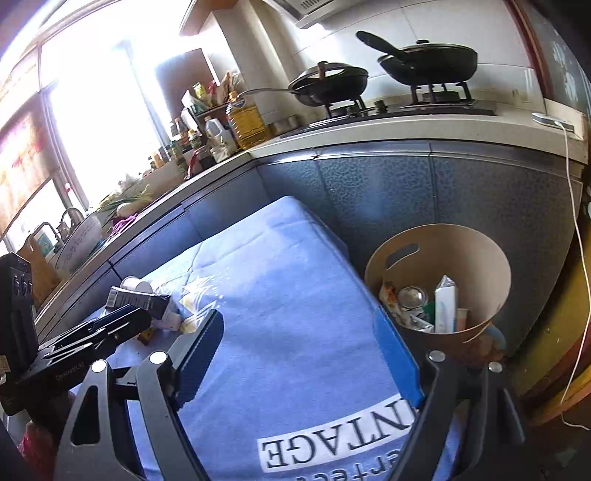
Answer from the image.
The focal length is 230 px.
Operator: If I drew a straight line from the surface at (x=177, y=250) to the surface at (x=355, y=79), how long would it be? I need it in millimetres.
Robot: 934 millimetres.
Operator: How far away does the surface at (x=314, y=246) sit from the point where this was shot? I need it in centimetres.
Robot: 32 centimetres.
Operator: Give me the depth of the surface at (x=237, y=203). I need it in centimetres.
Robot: 95 centimetres.
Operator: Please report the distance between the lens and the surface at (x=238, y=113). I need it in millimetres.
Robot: 990 millimetres.
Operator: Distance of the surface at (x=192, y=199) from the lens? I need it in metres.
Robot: 0.83 metres.
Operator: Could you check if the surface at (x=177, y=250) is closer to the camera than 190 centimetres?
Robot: Yes.
